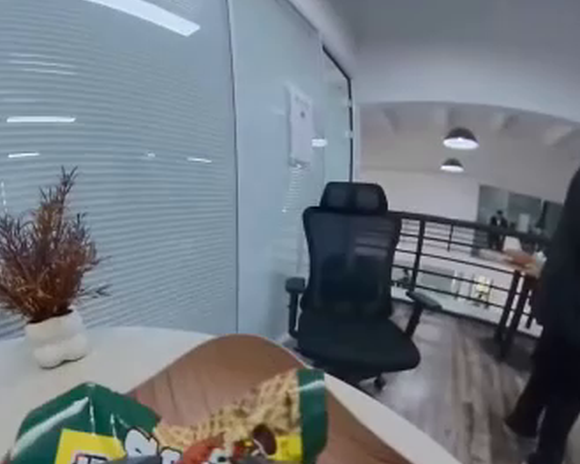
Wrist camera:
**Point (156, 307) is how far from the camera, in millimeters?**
818 mm

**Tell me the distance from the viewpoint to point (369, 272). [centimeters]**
141.9 cm

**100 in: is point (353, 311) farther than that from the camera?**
No

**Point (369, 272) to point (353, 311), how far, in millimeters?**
213 mm

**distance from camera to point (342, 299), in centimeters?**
140.8 cm

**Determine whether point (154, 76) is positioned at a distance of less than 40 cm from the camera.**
No

